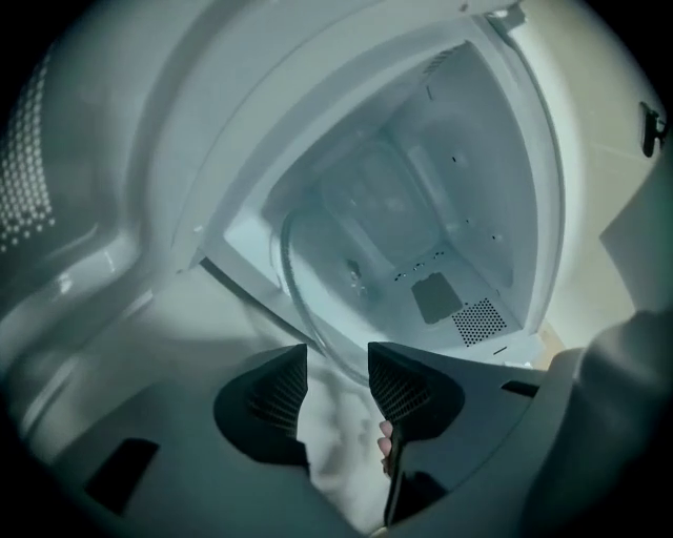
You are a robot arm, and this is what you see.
From the viewpoint of this photo, the surface at (236, 233) is 9.8 cm away.
The distance from the camera to the surface at (474, 265) is 24.0 cm.
The estimated depth of the surface at (358, 156) from the camera is 24.3 cm.
The depth gap between the surface at (257, 332) and the farther surface at (434, 268) is 18.2 cm.
